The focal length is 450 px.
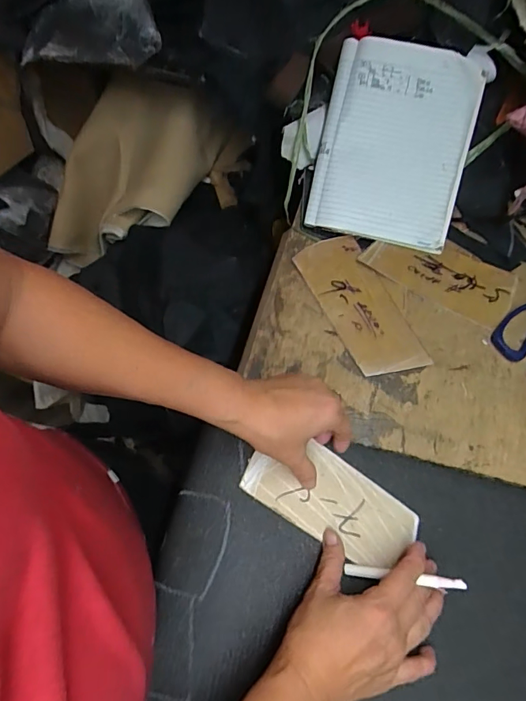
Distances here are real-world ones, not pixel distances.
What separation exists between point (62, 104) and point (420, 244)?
2.440 ft

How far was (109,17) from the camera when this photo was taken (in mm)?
570

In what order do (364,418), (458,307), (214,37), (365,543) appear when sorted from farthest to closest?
(214,37), (458,307), (364,418), (365,543)

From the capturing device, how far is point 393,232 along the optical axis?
0.487m

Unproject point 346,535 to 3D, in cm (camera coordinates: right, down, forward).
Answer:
(7.2, 15.9, 39.1)

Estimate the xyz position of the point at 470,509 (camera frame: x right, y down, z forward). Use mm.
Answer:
(184, 141, 402)

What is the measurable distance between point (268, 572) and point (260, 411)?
0.476 feet

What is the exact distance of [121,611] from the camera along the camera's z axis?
0.876 feet

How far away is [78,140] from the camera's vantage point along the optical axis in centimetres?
79.7

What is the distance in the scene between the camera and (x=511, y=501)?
0.404 meters

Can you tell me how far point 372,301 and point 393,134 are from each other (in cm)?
17.9

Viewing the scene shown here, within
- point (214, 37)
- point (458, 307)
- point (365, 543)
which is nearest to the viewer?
point (365, 543)

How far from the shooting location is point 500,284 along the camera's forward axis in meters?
0.482

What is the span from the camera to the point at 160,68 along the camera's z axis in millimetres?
616

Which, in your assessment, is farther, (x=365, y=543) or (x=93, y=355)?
(x=365, y=543)

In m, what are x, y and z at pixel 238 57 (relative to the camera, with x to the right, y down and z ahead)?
(-0.031, -0.374, 0.579)

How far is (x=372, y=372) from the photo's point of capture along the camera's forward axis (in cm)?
44.7

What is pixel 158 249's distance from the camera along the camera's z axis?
69.9 centimetres

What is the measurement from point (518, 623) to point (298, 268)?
0.373 meters

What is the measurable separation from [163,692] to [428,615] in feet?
0.686

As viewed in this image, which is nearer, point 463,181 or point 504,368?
point 504,368

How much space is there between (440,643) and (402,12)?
23.53 inches
